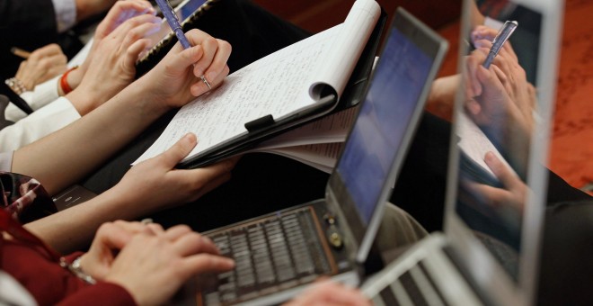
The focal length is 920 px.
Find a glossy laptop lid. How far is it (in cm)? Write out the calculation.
Position in the image: (384, 127)
Opposite edges: (357, 260), (420, 22)
Apparent size = √((420 − 357)² + (260 − 22)²) = 246 px
True size ≈ 22.5 cm
Depth = focal length × true size / apparent size = 920 × 22.5 / 246 = 84.1 cm
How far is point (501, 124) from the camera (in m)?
0.854
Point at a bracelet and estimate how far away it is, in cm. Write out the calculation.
Position in the image: (77, 270)
Opposite edges: (59, 258), (96, 283)
Apparent size = √((96 − 59)² + (283 − 258)²) = 45 px
True size ≈ 4.5 cm
Depth = focal length × true size / apparent size = 920 × 4.5 / 45 = 92.0 cm
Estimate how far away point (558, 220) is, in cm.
90.9
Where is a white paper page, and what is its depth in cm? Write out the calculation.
Position in the image: (248, 96)
Opposite edges: (135, 163), (338, 30)
Apparent size = √((338 − 135)² + (163 − 30)²) = 243 px
True size ≈ 29.1 cm
Depth = focal length × true size / apparent size = 920 × 29.1 / 243 = 110.2 cm
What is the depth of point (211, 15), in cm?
126.1
